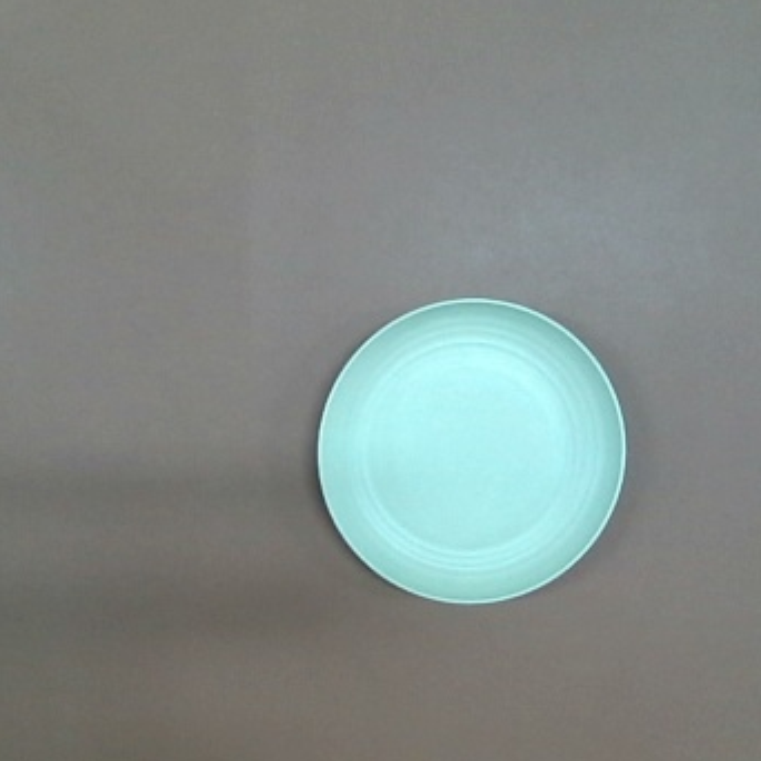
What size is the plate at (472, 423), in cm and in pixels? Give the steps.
Physical size ≈ 22.5 cm
Edges: (319, 450), (626, 450)
Apparent size = 626 - 319 = 307 px
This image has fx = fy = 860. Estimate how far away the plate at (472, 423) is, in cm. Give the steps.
Distance from the camera = focal length * physical size / apparent size = 860 * 22.5 / 307 = 63.0 cm
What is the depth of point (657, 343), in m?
0.64
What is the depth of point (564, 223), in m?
0.62
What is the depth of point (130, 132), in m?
0.62
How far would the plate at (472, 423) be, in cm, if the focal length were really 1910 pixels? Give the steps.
Distance from the camera = focal length * physical size / apparent size = 1910 * 22.5 / 307 = 140.0 cm
